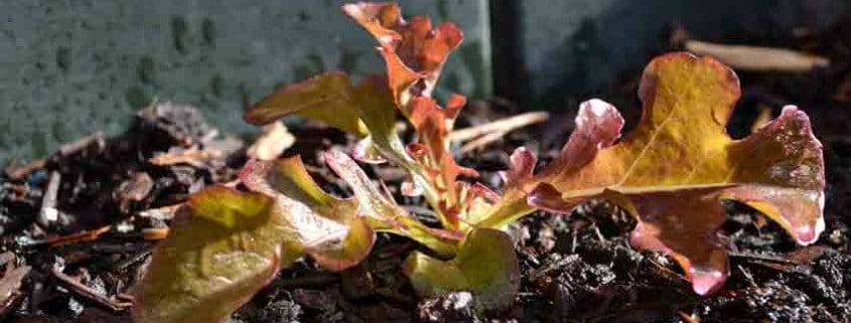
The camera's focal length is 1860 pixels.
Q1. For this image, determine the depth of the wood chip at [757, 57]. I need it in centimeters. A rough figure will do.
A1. 60 cm

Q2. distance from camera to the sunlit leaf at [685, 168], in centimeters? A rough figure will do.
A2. 42 cm

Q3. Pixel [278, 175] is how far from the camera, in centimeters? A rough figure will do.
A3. 41 cm

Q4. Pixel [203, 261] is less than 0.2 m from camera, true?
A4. nope

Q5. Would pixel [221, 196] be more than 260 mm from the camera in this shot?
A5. yep

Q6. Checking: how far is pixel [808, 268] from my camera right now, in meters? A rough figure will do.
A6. 0.44 m

